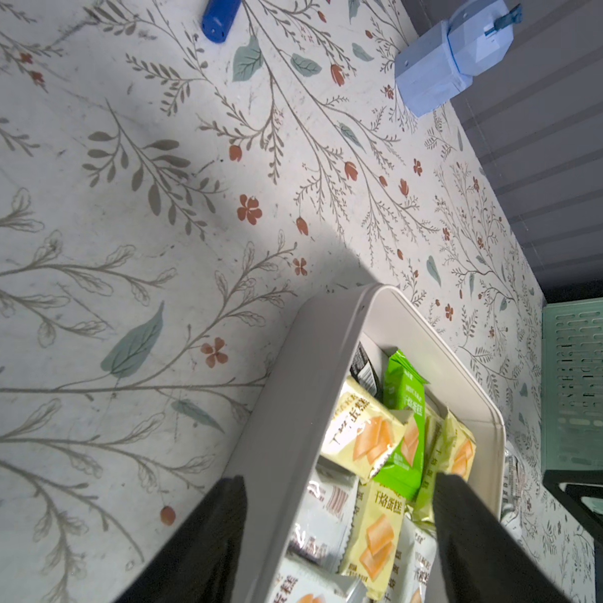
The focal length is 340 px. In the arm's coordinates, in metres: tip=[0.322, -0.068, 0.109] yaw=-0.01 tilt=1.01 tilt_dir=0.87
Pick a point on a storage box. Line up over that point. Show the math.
Storage box: at (273, 455)
Where the gripper would land: (194, 453)
Offset right in the picture ~ 0.021 m
Offset up in the picture ~ 0.000 m
Picture right, in the arm's axes = (cos(yaw), sin(yaw)) = (cos(-0.01), sin(-0.01)) = (1.000, -0.010)
Picture up, in the arm's axes = (-sin(yaw), cos(yaw)) = (0.010, 1.000)
Move = offset right * picture right + offset up * picture up = 0.021 * (1.000, -0.010) + 0.000 * (0.010, 1.000) = (0.021, 0.000) m
New position = tip + move = (0.322, -0.068) + (0.021, 0.000) = (0.343, -0.068) m
Distance to move = sqrt(0.021**2 + 0.000**2) = 0.021 m
Already lined up (within 0.02 m)? 0.021 >= 0.02, so no
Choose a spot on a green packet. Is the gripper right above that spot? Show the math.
Green packet: at (404, 392)
Where the gripper would land: (194, 453)
Offset right in the picture ~ 0.138 m
Offset up in the picture ~ 0.024 m
Picture right, in the arm's axes = (cos(yaw), sin(yaw)) = (cos(-0.01), sin(-0.01)) = (1.000, -0.010)
Picture up, in the arm's axes = (-sin(yaw), cos(yaw)) = (0.010, 1.000)
Move = offset right * picture right + offset up * picture up = 0.138 * (1.000, -0.010) + 0.024 * (0.010, 1.000) = (0.138, 0.023) m
New position = tip + move = (0.322, -0.068) + (0.138, 0.023) = (0.460, -0.045) m
Distance to move = sqrt(0.138**2 + 0.023**2) = 0.140 m
Lined up (within 0.02 m)? 0.140 >= 0.02, so no
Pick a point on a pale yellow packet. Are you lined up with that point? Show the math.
Pale yellow packet: at (364, 434)
Where the gripper would land: (194, 453)
Offset right in the picture ~ 0.083 m
Offset up in the picture ~ 0.004 m
Picture right, in the arm's axes = (cos(yaw), sin(yaw)) = (cos(-0.01), sin(-0.01)) = (1.000, -0.010)
Picture up, in the arm's axes = (-sin(yaw), cos(yaw)) = (0.010, 1.000)
Move = offset right * picture right + offset up * picture up = 0.083 * (1.000, -0.010) + 0.004 * (0.010, 1.000) = (0.083, 0.003) m
New position = tip + move = (0.322, -0.068) + (0.083, 0.003) = (0.405, -0.065) m
Distance to move = sqrt(0.083**2 + 0.003**2) = 0.083 m
Lined up (within 0.02 m)? 0.083 >= 0.02, so no
